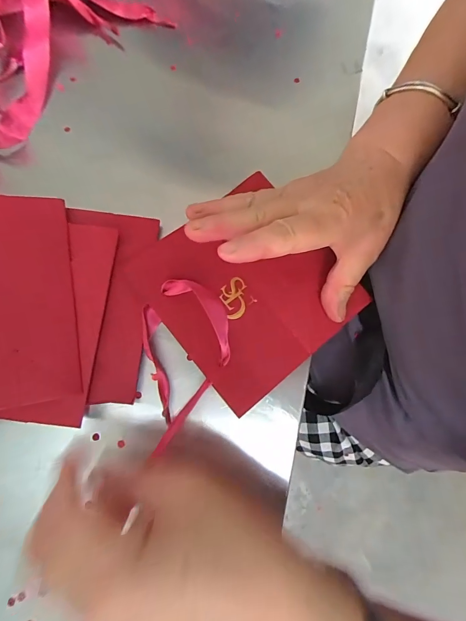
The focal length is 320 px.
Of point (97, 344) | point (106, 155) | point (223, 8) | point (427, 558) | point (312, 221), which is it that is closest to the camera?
point (312, 221)

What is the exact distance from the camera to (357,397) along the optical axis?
28.7 centimetres

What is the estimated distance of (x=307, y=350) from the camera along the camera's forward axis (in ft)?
0.787

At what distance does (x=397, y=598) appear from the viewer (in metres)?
0.821

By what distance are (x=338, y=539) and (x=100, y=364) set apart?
0.996 meters

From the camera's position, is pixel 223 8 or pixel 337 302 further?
pixel 223 8

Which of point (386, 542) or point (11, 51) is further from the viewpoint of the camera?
point (386, 542)

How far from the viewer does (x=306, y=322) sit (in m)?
0.243

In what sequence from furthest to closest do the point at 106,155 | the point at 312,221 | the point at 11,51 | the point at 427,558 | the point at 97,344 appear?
1. the point at 427,558
2. the point at 106,155
3. the point at 11,51
4. the point at 97,344
5. the point at 312,221

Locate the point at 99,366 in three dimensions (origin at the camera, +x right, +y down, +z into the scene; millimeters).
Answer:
(-92, 39, 222)

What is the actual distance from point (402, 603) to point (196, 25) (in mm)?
1349

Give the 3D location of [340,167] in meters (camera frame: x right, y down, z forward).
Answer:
(0.075, -0.100, 0.224)

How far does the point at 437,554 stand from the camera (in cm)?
88.6

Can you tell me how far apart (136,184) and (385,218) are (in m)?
0.752

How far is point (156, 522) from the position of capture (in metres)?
0.136

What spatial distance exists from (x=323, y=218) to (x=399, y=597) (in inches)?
42.29

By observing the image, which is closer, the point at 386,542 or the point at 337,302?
the point at 337,302

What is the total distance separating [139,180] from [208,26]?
36.9cm

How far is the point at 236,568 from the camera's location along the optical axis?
0.426 ft

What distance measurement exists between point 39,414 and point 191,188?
800 millimetres

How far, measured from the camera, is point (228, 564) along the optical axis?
0.130 meters

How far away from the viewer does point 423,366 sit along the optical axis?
22.2 cm

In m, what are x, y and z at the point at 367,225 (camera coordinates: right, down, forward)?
(0.089, -0.056, 0.213)
